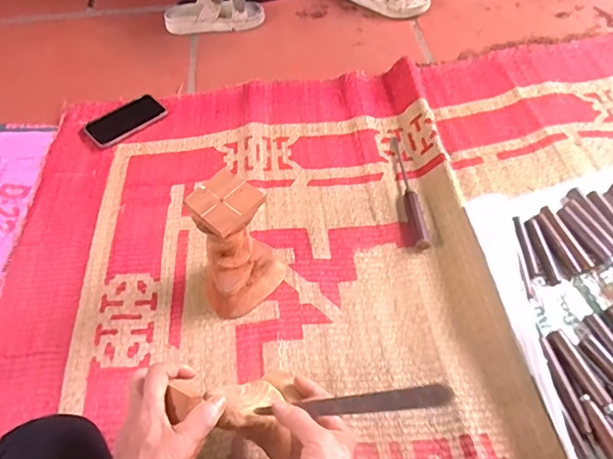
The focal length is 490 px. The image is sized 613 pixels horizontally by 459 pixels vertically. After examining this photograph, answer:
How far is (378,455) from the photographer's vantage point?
60.4 cm

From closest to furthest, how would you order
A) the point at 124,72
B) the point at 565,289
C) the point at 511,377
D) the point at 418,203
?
1. the point at 511,377
2. the point at 565,289
3. the point at 418,203
4. the point at 124,72

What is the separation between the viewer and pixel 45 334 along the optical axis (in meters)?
0.676

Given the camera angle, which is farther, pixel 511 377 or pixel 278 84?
pixel 278 84

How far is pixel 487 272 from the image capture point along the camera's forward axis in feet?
2.334

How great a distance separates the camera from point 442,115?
930mm

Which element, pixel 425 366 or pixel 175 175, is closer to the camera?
pixel 425 366

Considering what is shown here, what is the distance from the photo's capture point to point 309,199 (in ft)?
2.716

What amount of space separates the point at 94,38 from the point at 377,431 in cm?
96.0

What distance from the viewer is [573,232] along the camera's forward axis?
2.508 ft

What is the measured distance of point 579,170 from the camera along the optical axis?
838mm

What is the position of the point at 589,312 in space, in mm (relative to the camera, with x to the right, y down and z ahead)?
(387, 113, 690)

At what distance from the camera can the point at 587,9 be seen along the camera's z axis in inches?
43.49

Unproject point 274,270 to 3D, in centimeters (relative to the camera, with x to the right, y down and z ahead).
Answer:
(-4.7, 6.1, 72.8)

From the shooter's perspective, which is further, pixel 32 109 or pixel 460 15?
pixel 460 15

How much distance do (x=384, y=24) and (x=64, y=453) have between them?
101.5 centimetres

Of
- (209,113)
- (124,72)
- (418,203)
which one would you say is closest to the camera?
(418,203)

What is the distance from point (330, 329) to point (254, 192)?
22.6cm

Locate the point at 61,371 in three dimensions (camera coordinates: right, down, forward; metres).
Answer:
(-0.326, 0.188, 0.649)

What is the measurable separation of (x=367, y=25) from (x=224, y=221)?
720mm

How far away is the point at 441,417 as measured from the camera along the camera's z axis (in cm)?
62.5

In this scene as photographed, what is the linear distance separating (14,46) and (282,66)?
22.23 inches

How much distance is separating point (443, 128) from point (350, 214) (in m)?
0.263
